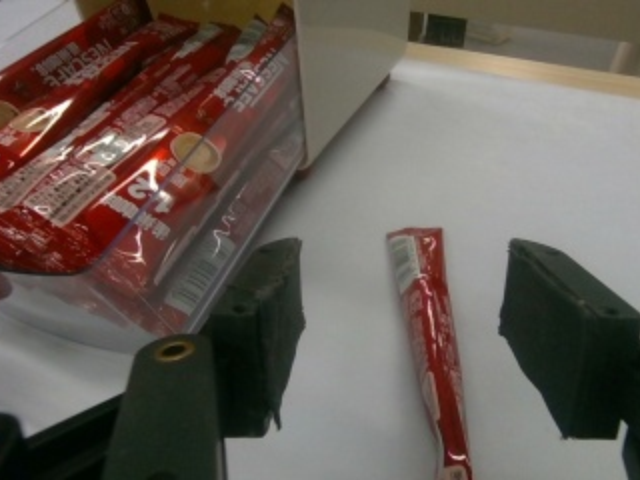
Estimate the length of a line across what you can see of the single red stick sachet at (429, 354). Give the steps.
True span: about 1.5 cm
Edges: (414, 357), (457, 351)
Span in pixels = sqrt((457 - 414)^2 + (357 - 351)^2) = 43 px
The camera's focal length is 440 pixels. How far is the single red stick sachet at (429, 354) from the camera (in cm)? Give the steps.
Depth = focal length * true span / span in pixels = 440 * 1.5 / 43 = 15.3 cm
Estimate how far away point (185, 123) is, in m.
0.15
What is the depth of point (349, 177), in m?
0.25
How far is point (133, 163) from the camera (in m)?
0.15
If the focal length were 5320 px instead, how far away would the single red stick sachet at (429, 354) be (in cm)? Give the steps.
Depth = focal length * true span / span in pixels = 5320 * 1.5 / 43 = 185.6 cm
